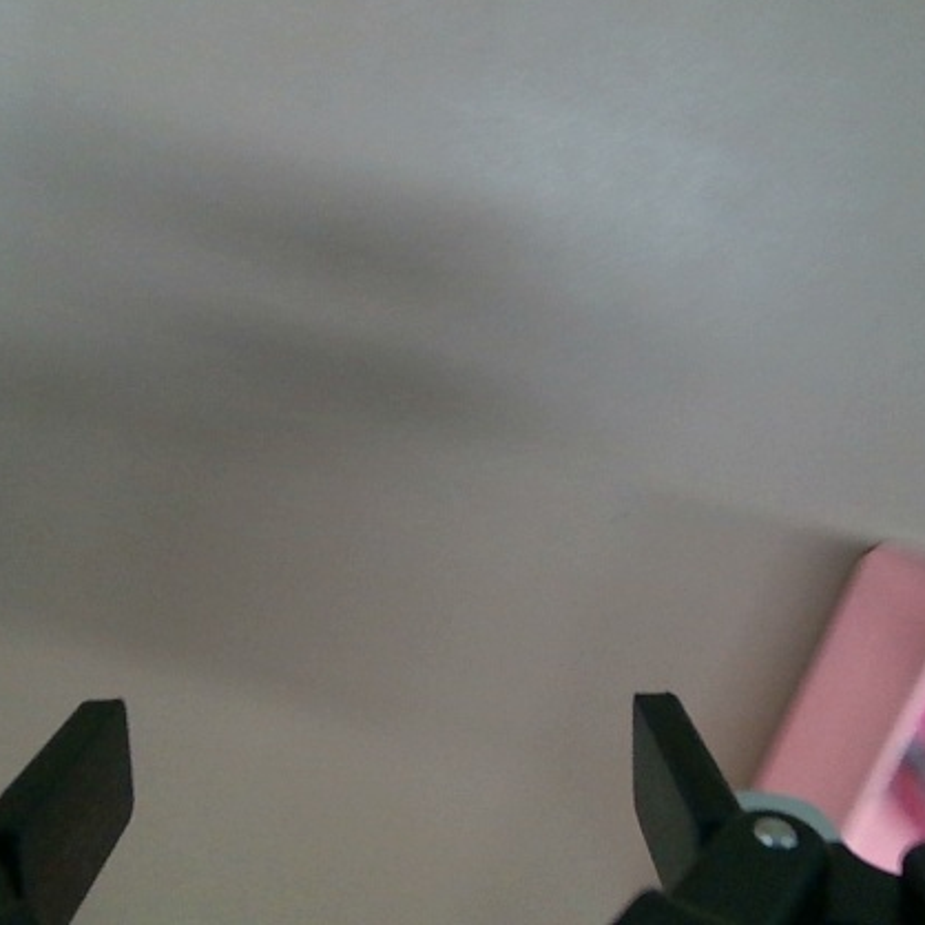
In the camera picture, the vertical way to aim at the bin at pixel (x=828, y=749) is down.
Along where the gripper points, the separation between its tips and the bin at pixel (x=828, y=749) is 10.0 in.
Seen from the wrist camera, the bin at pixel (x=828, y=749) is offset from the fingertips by 8.3 in to the right.
